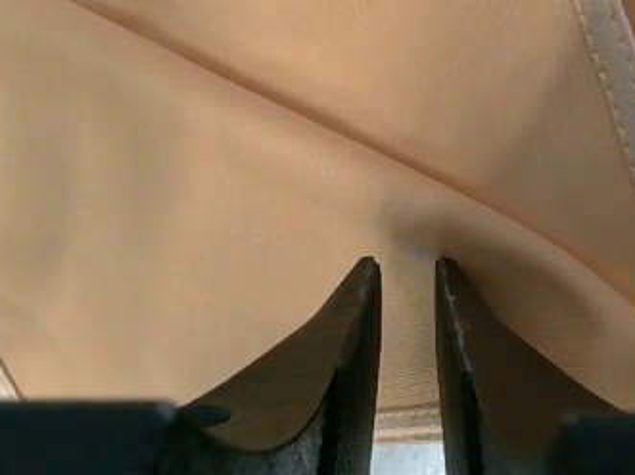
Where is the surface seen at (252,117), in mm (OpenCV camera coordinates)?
(-14, -26, 165)

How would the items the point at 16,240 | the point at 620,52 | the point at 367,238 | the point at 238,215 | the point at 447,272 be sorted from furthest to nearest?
the point at 16,240, the point at 238,215, the point at 367,238, the point at 447,272, the point at 620,52

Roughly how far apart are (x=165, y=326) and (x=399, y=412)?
0.08 meters

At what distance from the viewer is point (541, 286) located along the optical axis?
0.13m

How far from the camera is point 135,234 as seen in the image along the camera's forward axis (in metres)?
0.21

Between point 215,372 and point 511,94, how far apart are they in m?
0.12

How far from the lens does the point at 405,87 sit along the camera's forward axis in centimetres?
14.0

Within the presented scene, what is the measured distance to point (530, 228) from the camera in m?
0.13

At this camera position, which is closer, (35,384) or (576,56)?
(576,56)

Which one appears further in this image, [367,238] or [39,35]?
[39,35]

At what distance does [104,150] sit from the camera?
20.7cm

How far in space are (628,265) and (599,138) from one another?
22mm

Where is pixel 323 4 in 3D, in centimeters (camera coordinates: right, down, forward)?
(0.1, -4.6, 14.6)

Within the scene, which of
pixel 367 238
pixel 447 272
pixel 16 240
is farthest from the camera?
pixel 16 240

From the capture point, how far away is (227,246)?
18.9 centimetres

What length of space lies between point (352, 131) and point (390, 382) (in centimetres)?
5.7

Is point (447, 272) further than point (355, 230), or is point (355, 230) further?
point (355, 230)

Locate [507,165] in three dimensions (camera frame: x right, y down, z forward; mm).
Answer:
(34, -13, 131)

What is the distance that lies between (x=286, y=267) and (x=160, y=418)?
0.14 meters

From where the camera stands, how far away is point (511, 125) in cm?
12.7

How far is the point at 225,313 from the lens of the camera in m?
0.20

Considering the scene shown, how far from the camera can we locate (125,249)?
21.7 cm

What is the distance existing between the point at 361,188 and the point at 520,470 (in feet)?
0.37
